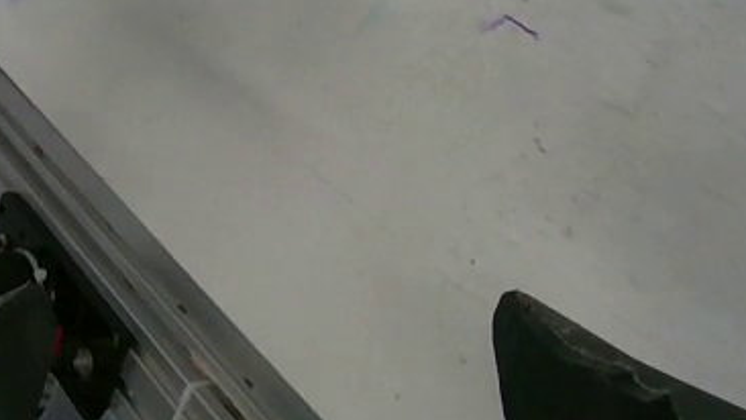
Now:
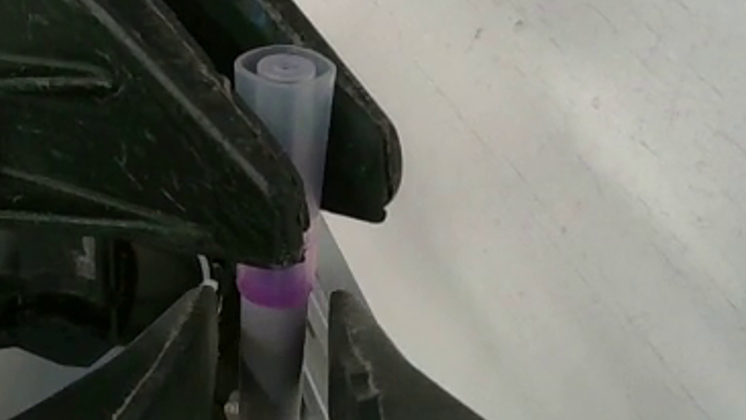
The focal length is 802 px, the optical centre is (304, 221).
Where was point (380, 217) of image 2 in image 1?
moved
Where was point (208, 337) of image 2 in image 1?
on the gripper
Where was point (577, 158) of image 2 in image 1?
[256, 76]
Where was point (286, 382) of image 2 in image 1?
on the gripper
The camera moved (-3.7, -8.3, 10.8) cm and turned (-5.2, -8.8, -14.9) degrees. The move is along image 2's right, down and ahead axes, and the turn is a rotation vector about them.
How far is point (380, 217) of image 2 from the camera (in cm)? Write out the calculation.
Match in image 1: it moved, so can't triangulate
Estimated depth ≈ 11.7 cm
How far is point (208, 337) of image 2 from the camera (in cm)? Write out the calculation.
Match in image 1: it moves with the camera, so can't triangulate
Estimated depth ≈ 14.4 cm
